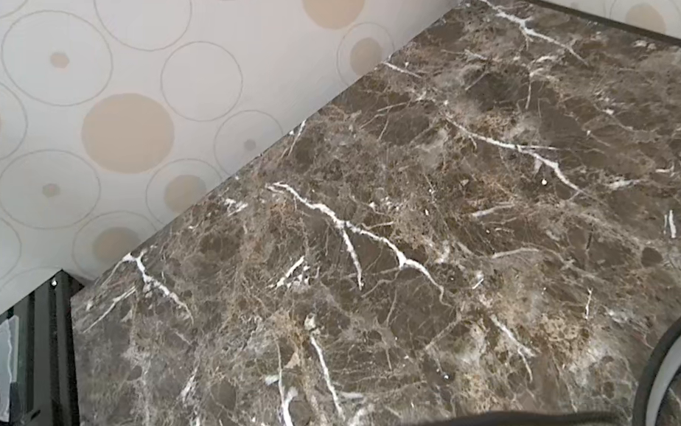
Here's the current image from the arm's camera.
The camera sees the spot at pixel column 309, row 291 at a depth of 514 millimetres.
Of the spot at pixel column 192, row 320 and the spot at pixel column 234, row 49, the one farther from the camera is the spot at pixel column 234, row 49.
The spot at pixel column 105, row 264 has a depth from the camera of 777 millimetres.
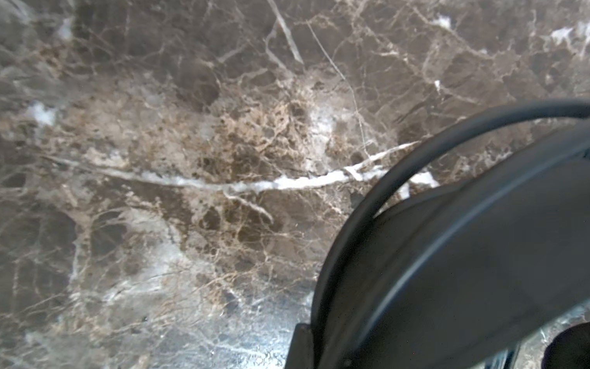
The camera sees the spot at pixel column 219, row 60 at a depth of 124 millimetres.
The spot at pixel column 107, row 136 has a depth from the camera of 118 millimetres.
